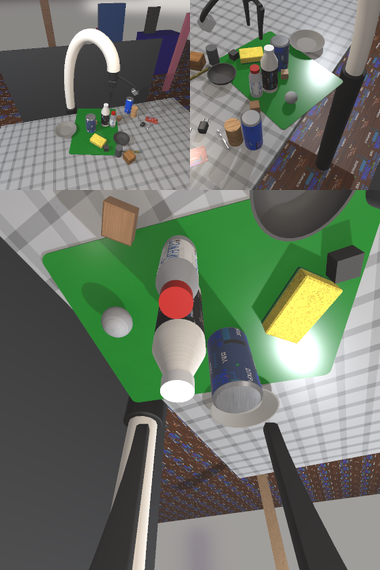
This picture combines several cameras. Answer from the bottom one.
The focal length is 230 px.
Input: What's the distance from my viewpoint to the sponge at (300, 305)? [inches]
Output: 11.6
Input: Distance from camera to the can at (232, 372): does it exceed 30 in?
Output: No.
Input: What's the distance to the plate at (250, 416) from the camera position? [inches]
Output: 20.4
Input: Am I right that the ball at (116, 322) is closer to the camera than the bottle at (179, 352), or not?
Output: No.
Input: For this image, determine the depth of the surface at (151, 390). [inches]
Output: 18.2
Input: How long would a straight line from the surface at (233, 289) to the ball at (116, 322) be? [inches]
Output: 6.5
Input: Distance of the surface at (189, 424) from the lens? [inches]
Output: 22.2
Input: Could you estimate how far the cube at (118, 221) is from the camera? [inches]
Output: 8.9
